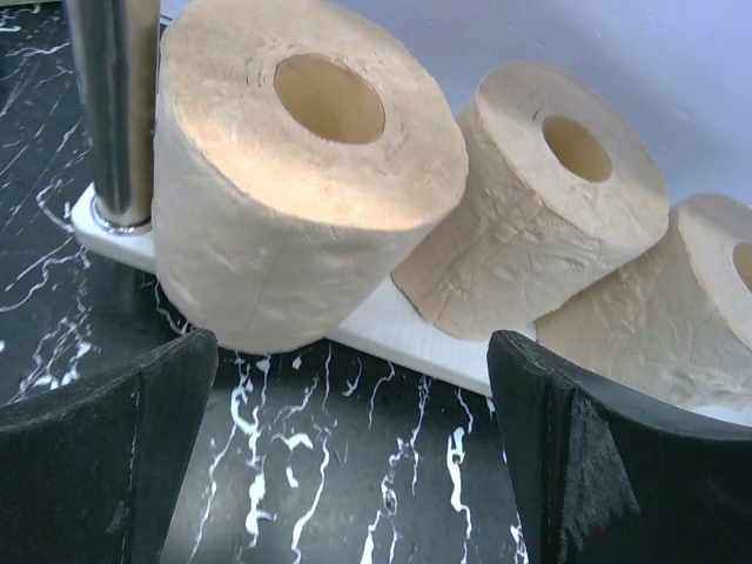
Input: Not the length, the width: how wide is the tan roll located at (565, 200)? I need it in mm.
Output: Approx. 99 mm
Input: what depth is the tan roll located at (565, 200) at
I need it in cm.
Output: Approx. 19.2 cm
